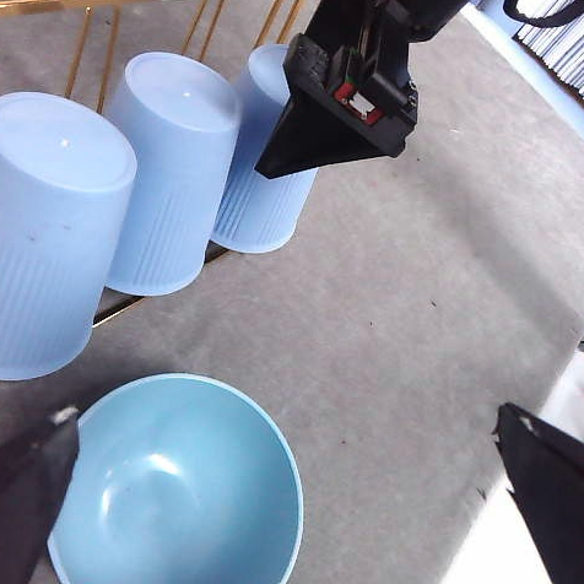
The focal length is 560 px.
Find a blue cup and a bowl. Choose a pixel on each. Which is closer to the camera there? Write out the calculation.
Blue cup: at (174, 108), depth ≈ 25.2 cm
Bowl: at (185, 491), depth ≈ 30.2 cm
Depths: 25.2 < 30.2
Answer: blue cup
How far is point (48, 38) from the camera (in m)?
0.451
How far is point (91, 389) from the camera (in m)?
0.322
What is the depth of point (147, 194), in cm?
26.9
